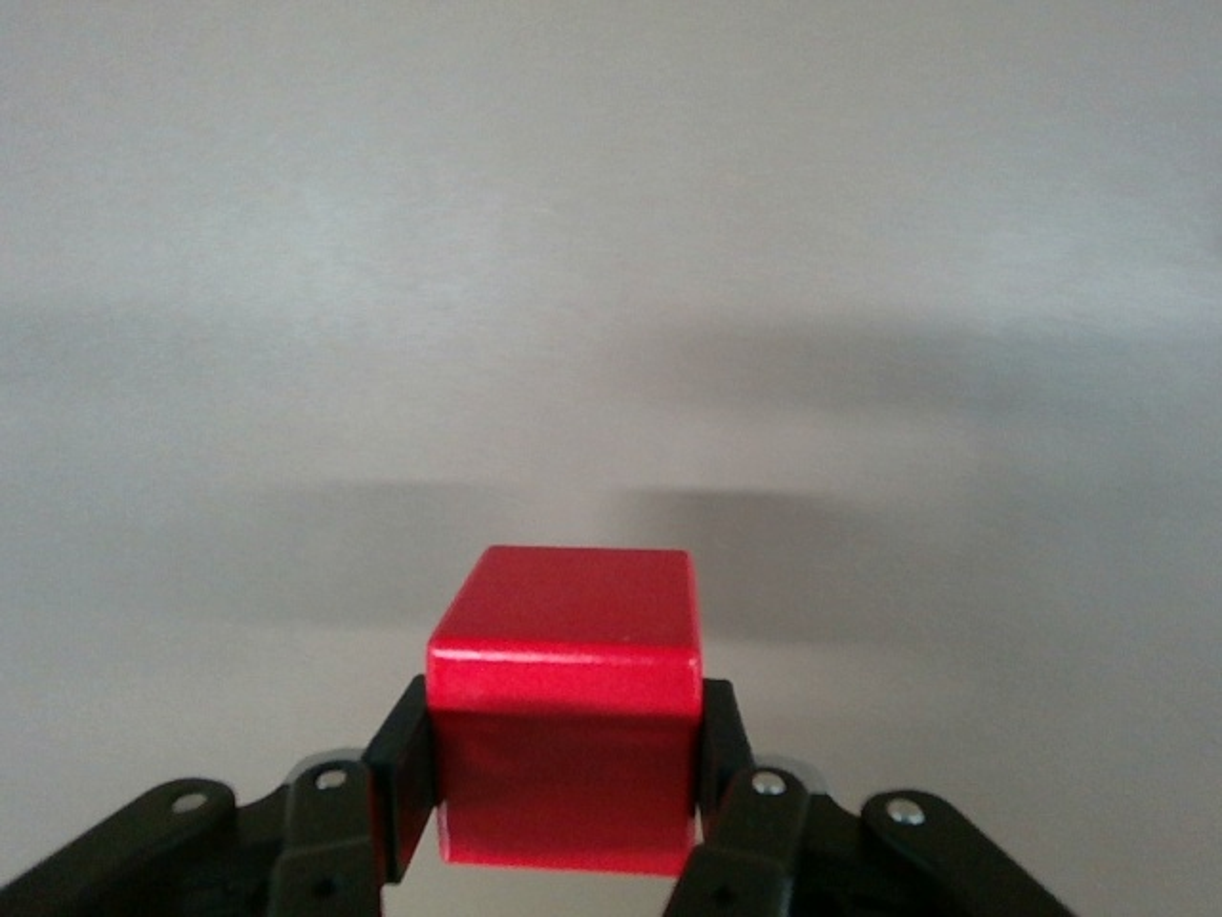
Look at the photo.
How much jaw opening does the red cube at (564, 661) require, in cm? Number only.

5.0

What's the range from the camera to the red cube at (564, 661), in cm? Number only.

13.3

